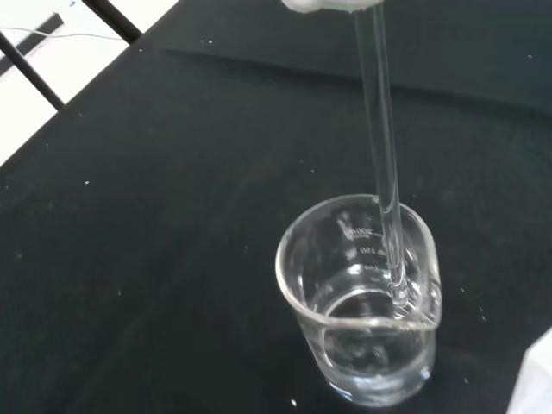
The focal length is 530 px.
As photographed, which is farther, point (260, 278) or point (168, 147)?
point (168, 147)

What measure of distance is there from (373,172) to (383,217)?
5.40 inches

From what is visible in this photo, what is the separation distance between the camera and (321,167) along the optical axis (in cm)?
39.0

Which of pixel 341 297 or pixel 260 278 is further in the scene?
pixel 260 278

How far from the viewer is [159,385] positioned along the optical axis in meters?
0.314

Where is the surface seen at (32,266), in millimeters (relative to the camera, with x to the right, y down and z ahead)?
(-185, 44, 399)

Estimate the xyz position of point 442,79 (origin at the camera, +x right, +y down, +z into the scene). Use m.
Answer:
(0.129, -0.100, 0.415)

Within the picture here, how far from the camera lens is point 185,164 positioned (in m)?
0.428

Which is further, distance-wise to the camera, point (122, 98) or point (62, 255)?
point (122, 98)

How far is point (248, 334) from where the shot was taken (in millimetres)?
320

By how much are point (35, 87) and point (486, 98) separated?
0.850m

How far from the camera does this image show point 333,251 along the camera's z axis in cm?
26.3

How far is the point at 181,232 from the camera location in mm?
383

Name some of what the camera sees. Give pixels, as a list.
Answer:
- small beaker (366, 302)
- clear glass rod (384, 165)

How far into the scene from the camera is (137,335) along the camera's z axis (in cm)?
33.8

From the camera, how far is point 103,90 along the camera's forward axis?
0.526 m

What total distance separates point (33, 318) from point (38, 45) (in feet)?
6.821

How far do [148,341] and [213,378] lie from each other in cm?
5.3
